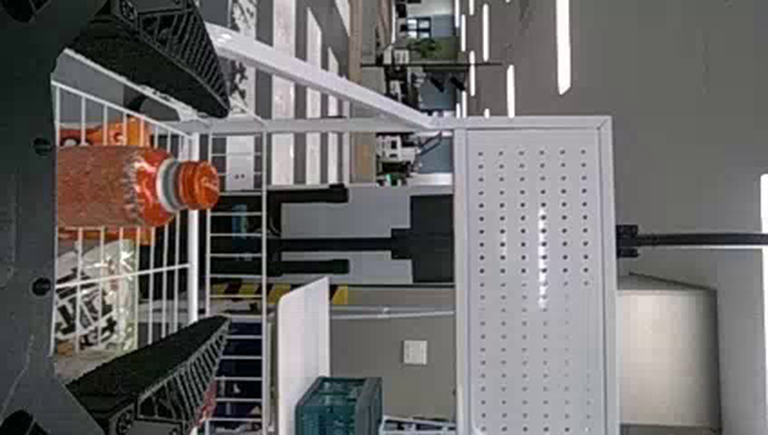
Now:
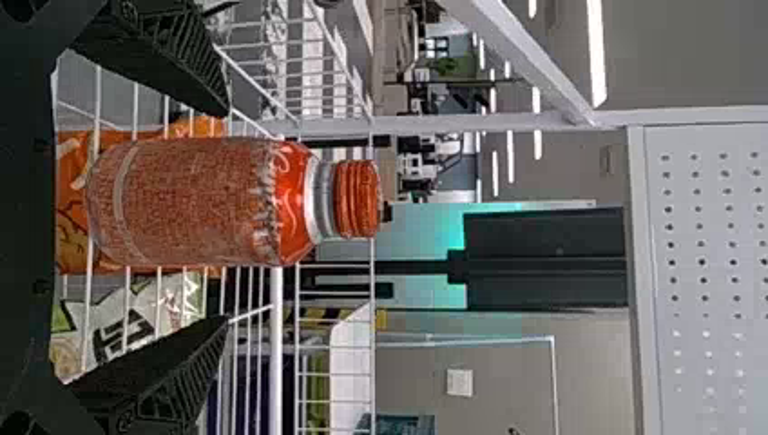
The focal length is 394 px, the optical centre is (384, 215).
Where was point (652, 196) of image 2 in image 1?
[470, 183]
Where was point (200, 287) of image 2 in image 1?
[134, 251]
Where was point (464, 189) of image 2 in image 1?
[445, 171]
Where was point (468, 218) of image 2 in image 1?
[414, 199]
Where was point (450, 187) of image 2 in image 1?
[432, 169]
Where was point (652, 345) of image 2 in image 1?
[466, 292]
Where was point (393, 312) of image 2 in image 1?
[356, 288]
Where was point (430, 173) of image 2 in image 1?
[409, 155]
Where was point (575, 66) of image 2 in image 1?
[544, 52]
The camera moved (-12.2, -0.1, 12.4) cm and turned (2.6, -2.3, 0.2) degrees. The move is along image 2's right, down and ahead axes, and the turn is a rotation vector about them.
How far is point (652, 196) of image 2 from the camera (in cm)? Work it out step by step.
In image 1: (470, 183)
Lens distortion: small
Without the rotation = (470, 183) rotated by (-2.6, 2.3, -0.2) degrees = (486, 200)
Disparity in x = 486 − 652 = -166 px
Pixels from centre = 486 − 384 = 102 px
Depth = (focal length × move right − pixels from centre × move ahead) / disparity = (394 × (-12.2) − 102 × 12.4) / (-166) = (-4806.8 − 1264.8) / (-166) = -6071.6 / (-166) = 36.6 cm
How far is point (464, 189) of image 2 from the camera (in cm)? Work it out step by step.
In image 1: (445, 171)
Lens distortion: small
Without the rotation = (445, 171) rotated by (-2.6, 2.3, -0.2) degrees = (461, 189)
Disparity in x = 461 − 464 = -3 px, too small to triangulate
Depth by eye ≈ 802.9 cm
